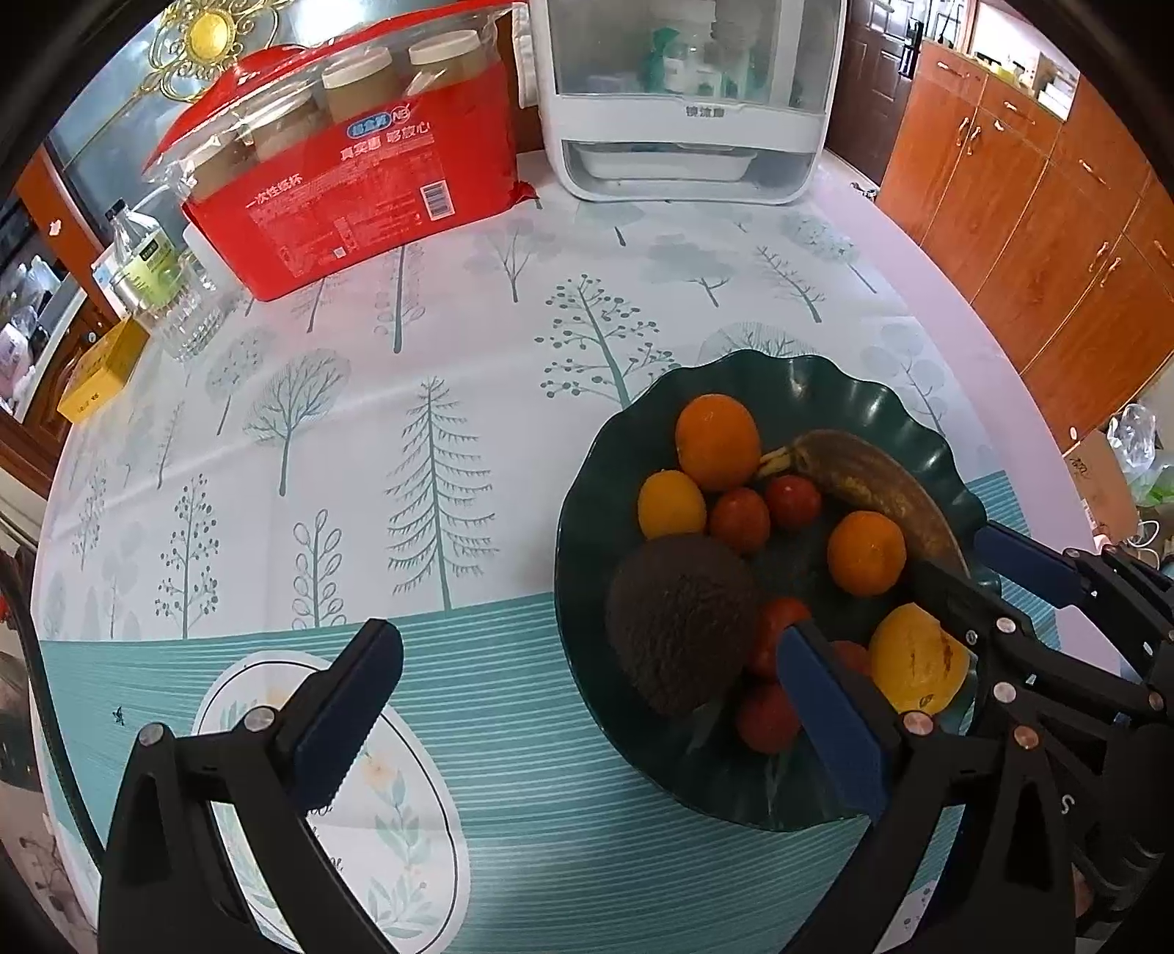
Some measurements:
(1) Along the camera axes (x right, y down, z forward), how far is the rough dark brown avocado from the camera in each direction? Give signed values in cm.
Solution: (3.4, 3.6, 15.2)
